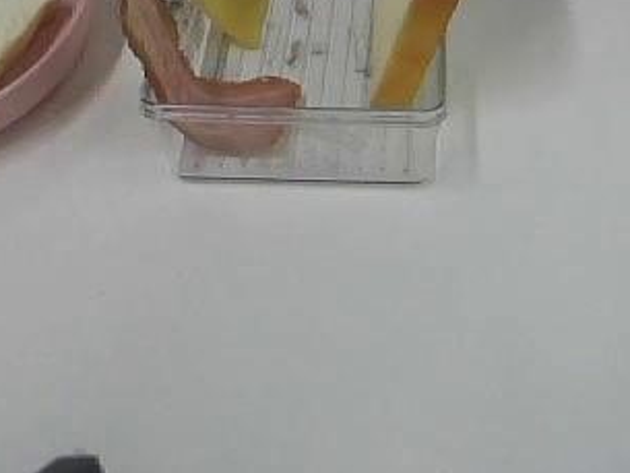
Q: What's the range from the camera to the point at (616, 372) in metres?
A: 0.40m
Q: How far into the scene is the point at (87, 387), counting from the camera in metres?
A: 0.41m
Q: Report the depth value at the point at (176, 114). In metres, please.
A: 0.45m
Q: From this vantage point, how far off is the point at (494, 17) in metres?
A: 0.55m
